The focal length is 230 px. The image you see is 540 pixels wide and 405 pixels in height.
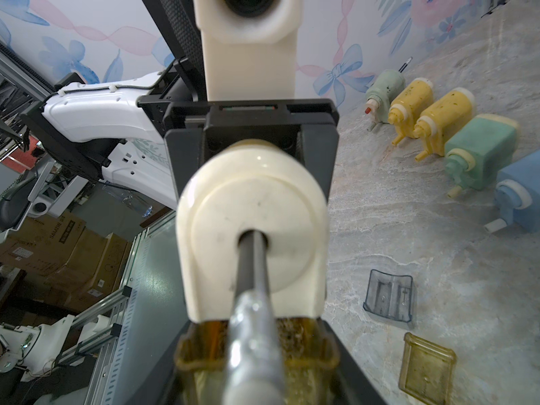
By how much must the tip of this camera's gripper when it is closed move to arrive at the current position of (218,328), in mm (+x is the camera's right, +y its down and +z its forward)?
(-14, -12, -22)

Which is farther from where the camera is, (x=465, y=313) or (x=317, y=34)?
(x=317, y=34)

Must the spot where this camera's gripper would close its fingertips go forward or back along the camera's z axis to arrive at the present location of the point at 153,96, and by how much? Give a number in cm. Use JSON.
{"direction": "forward", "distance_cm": 12.7}

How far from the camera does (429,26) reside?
603 millimetres

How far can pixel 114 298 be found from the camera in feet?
2.261

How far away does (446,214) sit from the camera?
1.191ft

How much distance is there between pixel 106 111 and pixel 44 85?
0.480 meters

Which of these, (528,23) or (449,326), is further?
(528,23)

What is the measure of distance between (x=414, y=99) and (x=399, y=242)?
0.244 meters

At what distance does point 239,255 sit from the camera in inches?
2.49

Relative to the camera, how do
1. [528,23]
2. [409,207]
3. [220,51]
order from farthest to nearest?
[528,23] > [409,207] > [220,51]

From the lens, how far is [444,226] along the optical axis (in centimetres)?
35.5

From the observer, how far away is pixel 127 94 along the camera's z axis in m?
0.241

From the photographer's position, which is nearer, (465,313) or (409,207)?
(465,313)

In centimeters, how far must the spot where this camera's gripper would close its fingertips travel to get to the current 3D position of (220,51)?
11.6

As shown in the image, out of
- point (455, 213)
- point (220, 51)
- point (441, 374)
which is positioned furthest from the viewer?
point (455, 213)

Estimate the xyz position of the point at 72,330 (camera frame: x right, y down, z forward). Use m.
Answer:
(-0.658, 0.399, 0.729)

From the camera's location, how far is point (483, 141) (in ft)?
1.039

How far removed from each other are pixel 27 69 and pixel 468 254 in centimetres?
92.5

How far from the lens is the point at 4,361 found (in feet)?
1.933

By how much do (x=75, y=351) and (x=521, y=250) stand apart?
1.017 m

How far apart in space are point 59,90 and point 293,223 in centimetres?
38.8

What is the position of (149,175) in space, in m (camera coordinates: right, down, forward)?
(-0.190, -0.040, 0.351)

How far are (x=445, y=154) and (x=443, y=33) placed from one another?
0.477 meters

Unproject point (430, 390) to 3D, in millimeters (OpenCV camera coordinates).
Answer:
(185, 203, 268)

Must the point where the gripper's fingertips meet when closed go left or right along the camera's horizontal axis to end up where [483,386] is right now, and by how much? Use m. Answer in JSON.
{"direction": "right", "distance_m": 0.232}

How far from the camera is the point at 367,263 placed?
0.385 meters
